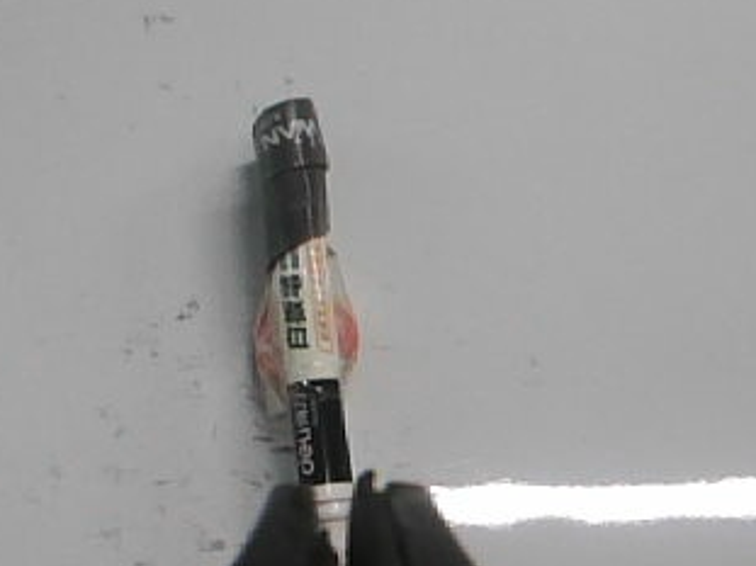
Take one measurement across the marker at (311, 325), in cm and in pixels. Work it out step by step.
Real span ≈ 2.8 cm
Opposite edges: (256, 326), (355, 325)
Span in the image = √((355 − 256)² + (326 − 325)²) = 99 px
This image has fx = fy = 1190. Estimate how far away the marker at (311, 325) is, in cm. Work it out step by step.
Distance from the camera = focal length × real span ÷ span in the image = 1190 × 2.8 ÷ 99 = 33.7 cm
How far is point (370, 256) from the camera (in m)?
0.355
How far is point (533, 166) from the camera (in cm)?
36.1
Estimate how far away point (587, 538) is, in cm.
33.7
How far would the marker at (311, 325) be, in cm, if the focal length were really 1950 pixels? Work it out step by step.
Distance from the camera = focal length × real span ÷ span in the image = 1950 × 2.8 ÷ 99 = 55.2 cm
